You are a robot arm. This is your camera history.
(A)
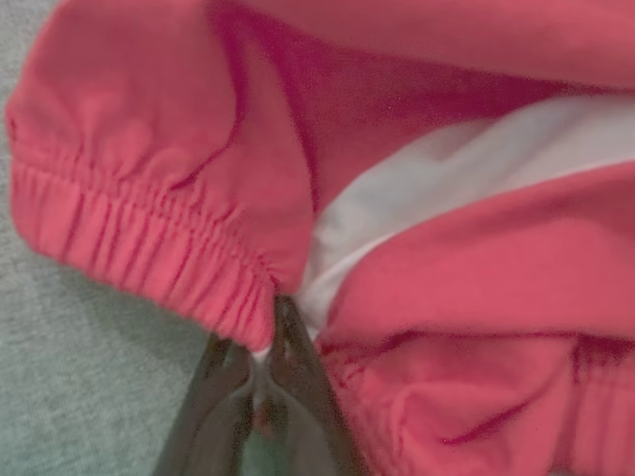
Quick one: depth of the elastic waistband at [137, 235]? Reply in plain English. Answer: Estimated at 0.080 m.
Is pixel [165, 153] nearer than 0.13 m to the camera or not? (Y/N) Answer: Y
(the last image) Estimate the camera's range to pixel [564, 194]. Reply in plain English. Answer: 0.081 m or so.
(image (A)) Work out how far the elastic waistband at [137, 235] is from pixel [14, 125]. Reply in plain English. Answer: Around 0.031 m, point to point.
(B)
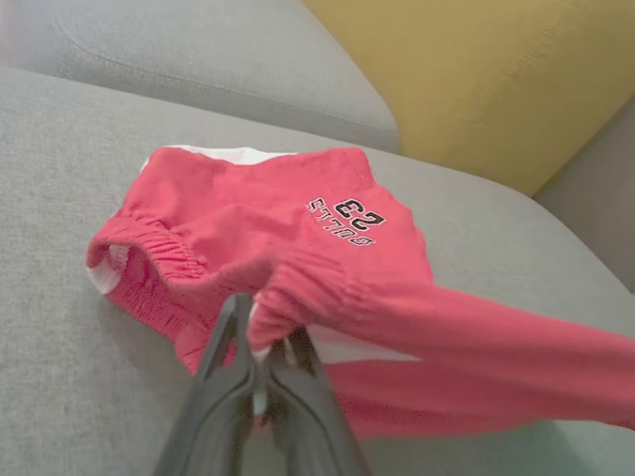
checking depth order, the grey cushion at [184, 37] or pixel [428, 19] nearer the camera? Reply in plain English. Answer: The grey cushion at [184, 37] is closer to the camera.
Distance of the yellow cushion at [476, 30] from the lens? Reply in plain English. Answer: Depth: 0.769 m.
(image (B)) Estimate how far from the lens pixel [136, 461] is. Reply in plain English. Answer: Somewhere near 0.179 m.
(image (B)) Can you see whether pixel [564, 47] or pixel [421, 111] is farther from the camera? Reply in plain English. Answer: That's pixel [421, 111].
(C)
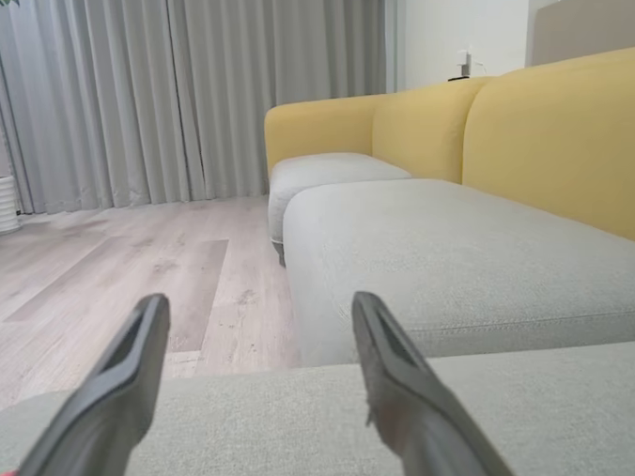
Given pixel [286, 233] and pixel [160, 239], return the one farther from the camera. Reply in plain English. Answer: Pixel [160, 239] is farther.
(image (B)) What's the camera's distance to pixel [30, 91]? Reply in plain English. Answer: Roughly 0.333 m from the viewpoint.
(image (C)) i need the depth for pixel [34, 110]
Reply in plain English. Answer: 3.378 m, roughly.
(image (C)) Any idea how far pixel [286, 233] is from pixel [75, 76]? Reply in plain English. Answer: Looks like 2.905 m.
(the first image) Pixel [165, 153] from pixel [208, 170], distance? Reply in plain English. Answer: Straight line: 0.008 m.
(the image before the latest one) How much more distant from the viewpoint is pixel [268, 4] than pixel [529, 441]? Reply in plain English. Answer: Something like 0.534 m.
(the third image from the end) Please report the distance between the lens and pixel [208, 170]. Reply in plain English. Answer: I'd say 0.086 m.
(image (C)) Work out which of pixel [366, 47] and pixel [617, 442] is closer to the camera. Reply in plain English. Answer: Pixel [617, 442], by the look of it.
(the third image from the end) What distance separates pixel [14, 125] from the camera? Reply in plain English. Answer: Approximately 0.079 m.
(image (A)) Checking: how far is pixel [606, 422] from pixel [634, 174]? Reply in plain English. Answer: About 0.041 m.
